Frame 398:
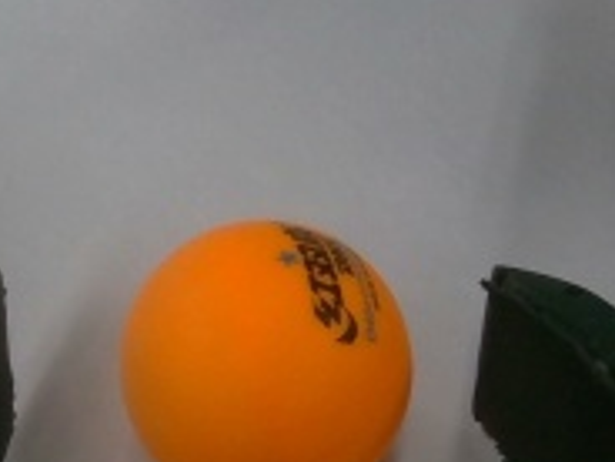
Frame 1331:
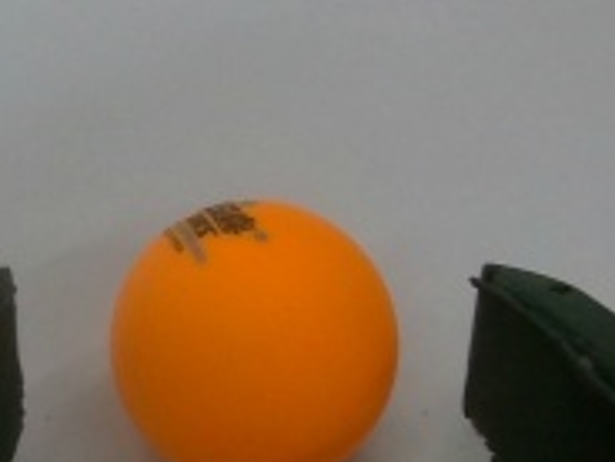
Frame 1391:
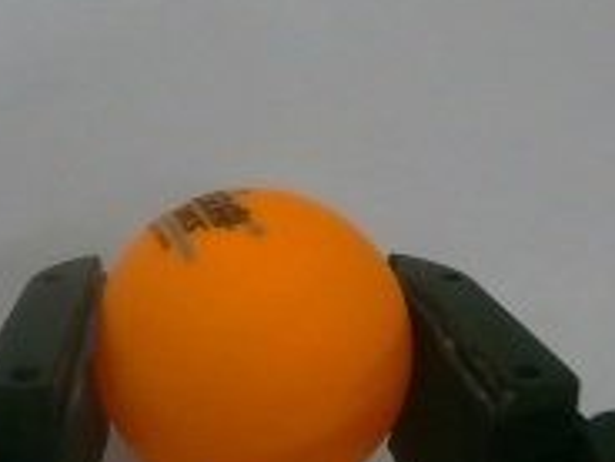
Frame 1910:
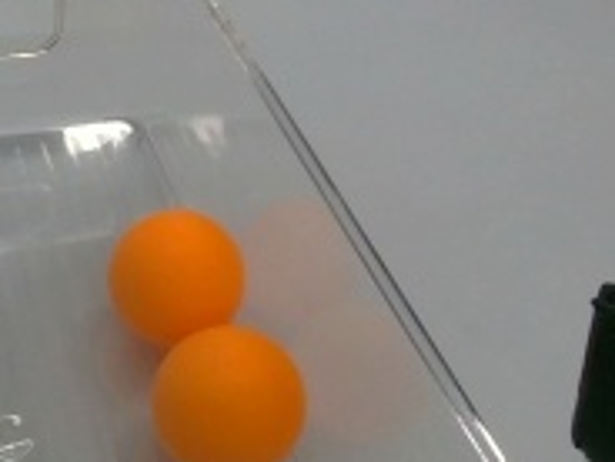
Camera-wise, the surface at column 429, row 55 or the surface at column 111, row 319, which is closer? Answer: surface at column 111, row 319
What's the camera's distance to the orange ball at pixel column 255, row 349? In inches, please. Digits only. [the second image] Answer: 3.4
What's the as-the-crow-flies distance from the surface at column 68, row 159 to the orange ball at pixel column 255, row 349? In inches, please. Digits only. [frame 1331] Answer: 2.9
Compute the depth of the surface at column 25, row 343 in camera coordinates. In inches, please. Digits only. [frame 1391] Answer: 2.9
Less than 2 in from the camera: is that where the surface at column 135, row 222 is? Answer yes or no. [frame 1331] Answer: No.
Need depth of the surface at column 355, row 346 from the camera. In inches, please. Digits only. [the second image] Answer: 3.7
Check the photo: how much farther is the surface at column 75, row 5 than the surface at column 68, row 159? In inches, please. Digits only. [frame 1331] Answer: 1.0
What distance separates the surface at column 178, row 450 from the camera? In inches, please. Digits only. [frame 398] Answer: 3.5
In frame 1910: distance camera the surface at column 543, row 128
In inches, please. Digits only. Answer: 14.5
